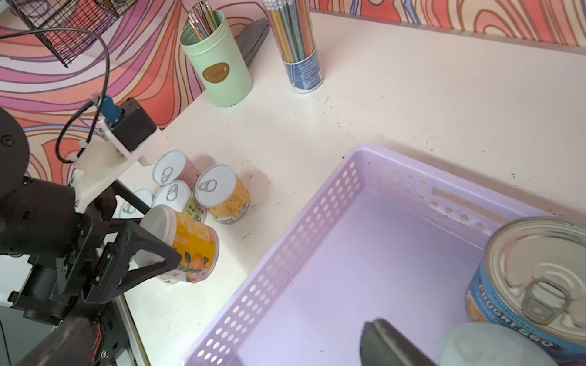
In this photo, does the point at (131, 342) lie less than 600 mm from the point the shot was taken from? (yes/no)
yes
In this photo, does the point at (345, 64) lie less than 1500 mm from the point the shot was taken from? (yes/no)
yes
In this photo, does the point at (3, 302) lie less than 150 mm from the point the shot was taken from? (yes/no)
no
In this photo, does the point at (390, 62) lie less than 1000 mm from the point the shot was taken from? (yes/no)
yes
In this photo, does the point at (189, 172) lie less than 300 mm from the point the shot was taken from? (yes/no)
no
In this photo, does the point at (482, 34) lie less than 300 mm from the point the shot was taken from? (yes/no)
no
